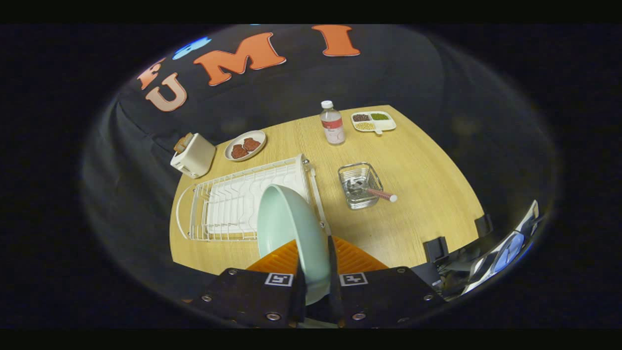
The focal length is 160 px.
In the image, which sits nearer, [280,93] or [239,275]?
[239,275]

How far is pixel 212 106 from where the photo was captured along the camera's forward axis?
0.546 metres

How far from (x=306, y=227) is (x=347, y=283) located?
5.5cm

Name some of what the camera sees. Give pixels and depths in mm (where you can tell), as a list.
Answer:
- spoon (380,194)
- water bottle (332,123)
- white wire dish rack (229,202)
- pale green plate (288,230)
- white toaster (193,155): 515 mm
- wooden table (427,176): 370 mm

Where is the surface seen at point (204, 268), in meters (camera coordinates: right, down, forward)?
(-0.340, 0.329, 0.347)

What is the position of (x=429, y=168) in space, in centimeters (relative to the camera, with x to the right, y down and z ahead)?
(34.4, -2.8, 38.4)

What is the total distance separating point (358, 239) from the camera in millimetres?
325

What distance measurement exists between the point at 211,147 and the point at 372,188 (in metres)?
0.681

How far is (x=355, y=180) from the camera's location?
39.6cm

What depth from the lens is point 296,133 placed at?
597mm

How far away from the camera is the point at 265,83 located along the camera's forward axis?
511mm

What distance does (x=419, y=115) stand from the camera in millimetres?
666

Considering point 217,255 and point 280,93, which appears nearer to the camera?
point 217,255

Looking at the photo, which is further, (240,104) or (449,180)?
(240,104)

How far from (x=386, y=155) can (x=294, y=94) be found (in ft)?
1.430

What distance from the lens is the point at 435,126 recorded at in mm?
713

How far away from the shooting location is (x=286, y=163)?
1.662ft

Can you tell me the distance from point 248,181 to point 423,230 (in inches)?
20.52
